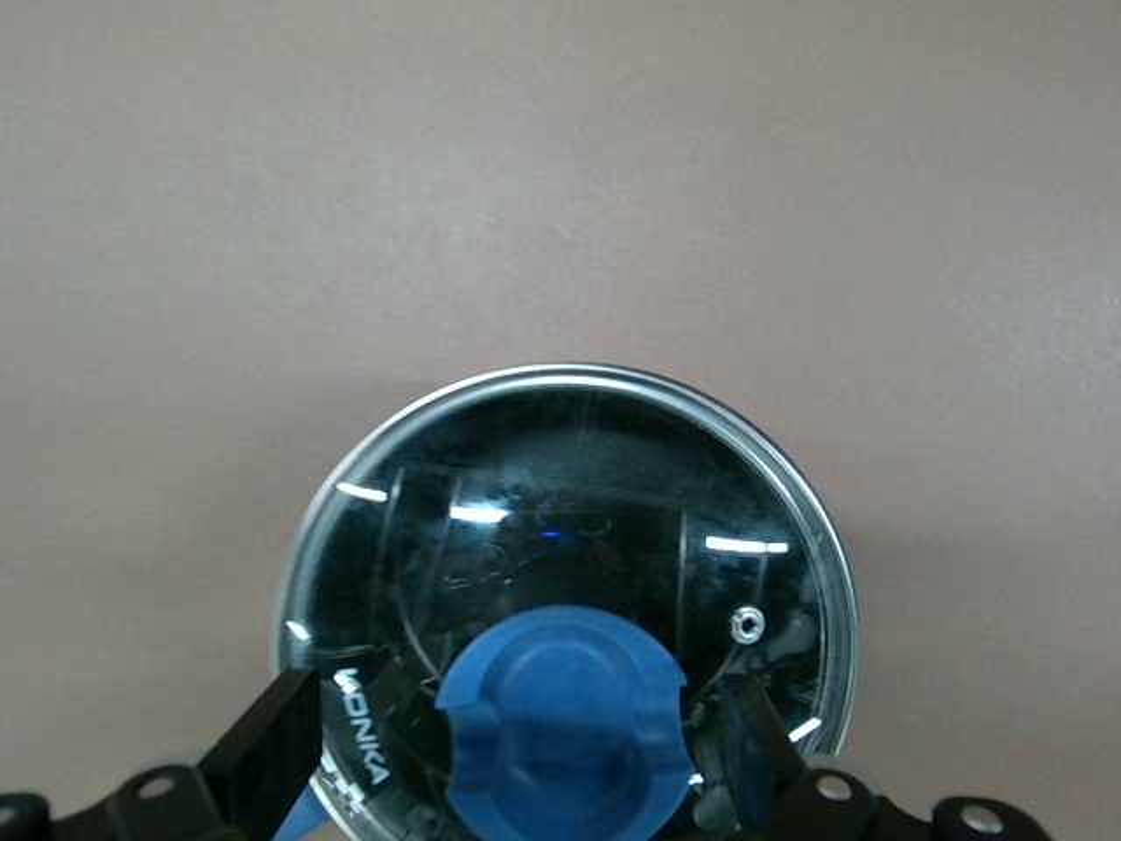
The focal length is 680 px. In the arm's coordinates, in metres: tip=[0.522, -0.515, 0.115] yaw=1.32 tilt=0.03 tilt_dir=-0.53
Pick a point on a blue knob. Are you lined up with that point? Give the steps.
Blue knob: at (561, 726)
Spot straight below the gripper: (523, 684)
Gap right in the picture: about 0.009 m
Gap up in the picture: about -0.003 m
Picture right, in the arm's axes = (cos(yaw), sin(yaw)) = (cos(1.32), sin(1.32)) = (0.248, 0.969)
Picture up, in the arm's axes = (-sin(yaw), cos(yaw)) = (-0.969, 0.248)
Move = gap right * picture right + gap up * picture up = 0.009 * (0.248, 0.969) + (-0.003) * (-0.969, 0.248) = (0.005, 0.008) m
Target = tip + move = (0.522, -0.515) + (0.005, 0.008) = (0.527, -0.507) m
Length of the move = sqrt(0.005^2 + 0.008^2) = 0.009 m
Lined up (within 0.02 m)? 0.009 < 0.02, so yes
